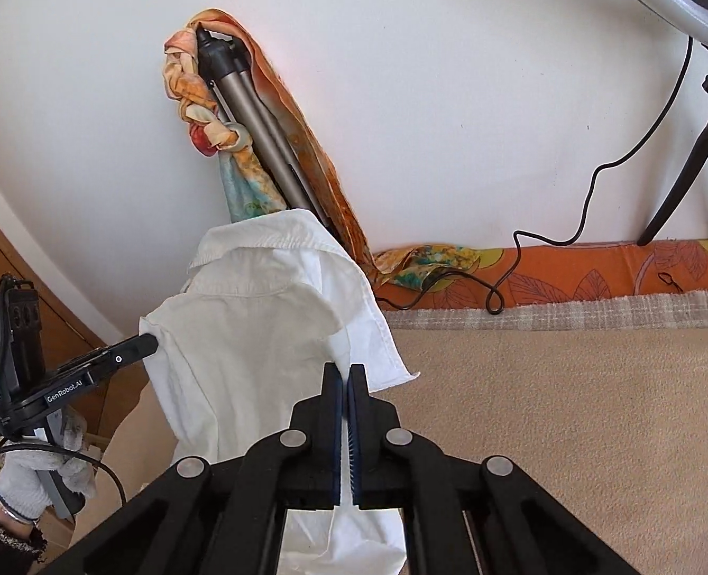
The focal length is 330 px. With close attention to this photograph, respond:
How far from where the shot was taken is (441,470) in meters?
0.066

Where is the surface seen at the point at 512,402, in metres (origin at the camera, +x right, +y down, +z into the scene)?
(0.116, 0.083, 0.207)

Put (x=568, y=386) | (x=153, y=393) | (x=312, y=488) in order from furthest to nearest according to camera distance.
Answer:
(x=153, y=393) → (x=568, y=386) → (x=312, y=488)

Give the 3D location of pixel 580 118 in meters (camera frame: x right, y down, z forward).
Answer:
(0.188, -0.139, 0.193)

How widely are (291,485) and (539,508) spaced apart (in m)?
0.057

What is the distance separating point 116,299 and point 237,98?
1045 mm

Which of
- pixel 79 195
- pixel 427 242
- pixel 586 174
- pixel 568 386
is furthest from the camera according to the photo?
pixel 79 195

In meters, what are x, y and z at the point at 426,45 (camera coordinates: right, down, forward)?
(0.059, -0.188, 0.198)

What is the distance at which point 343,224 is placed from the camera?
0.314m

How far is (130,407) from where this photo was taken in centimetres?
102.4

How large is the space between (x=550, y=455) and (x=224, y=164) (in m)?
0.346

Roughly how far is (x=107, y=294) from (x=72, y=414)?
3.258ft

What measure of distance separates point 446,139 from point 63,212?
36.58 inches

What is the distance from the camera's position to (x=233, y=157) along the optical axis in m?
0.260

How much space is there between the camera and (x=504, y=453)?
7.25 inches

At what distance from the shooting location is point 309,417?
9.0cm

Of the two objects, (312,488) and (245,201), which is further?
(245,201)

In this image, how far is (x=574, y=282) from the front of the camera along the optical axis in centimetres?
25.5

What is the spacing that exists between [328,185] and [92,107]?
403mm

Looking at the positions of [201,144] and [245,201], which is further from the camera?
[245,201]

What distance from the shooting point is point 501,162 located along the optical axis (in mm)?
255

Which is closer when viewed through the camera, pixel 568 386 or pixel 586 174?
pixel 568 386

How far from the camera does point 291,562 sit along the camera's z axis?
0.163m
